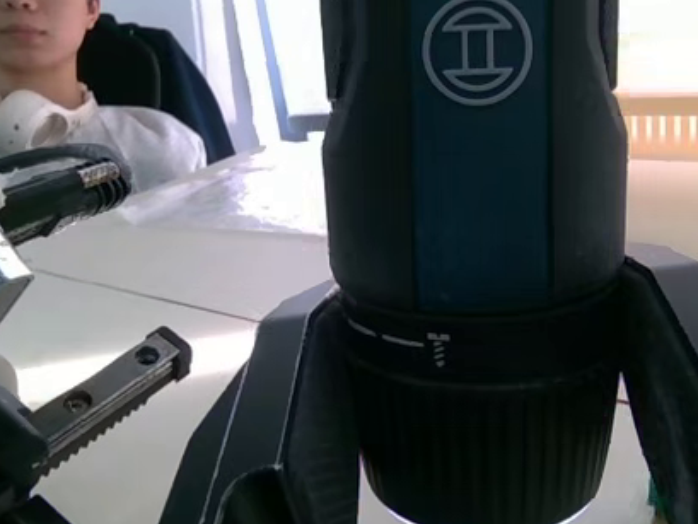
(1) What's the camera's distance to pixel (596, 337), in centimetres? Leave out the unit.
Solution: 7.8
(2) In three-dimensional space, how far apart are pixel (371, 149) and pixel (596, 337), in centimetres? Leave out the unit.
Solution: 3.5
(3) the depth at pixel (371, 149), in centimetres? Leave out the unit.
Solution: 7.4
